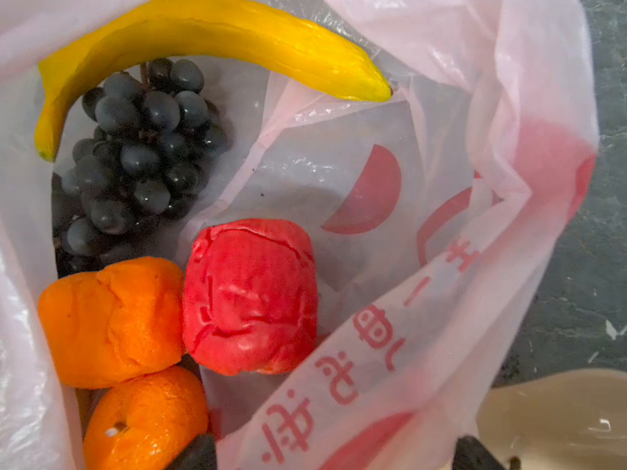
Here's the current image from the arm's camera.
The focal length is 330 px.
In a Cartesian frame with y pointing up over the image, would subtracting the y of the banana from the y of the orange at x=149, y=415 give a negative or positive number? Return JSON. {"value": "negative"}
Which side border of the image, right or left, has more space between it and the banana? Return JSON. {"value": "right"}
